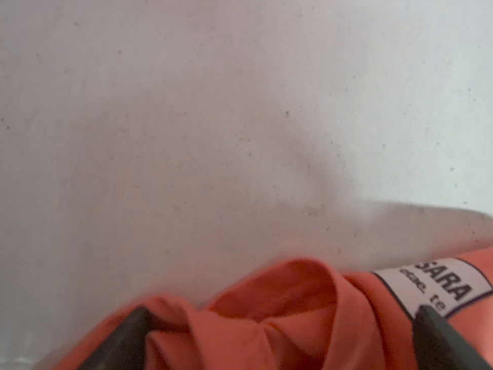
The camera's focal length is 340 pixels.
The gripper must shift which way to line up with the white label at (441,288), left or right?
right
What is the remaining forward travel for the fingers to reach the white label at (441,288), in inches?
0.7
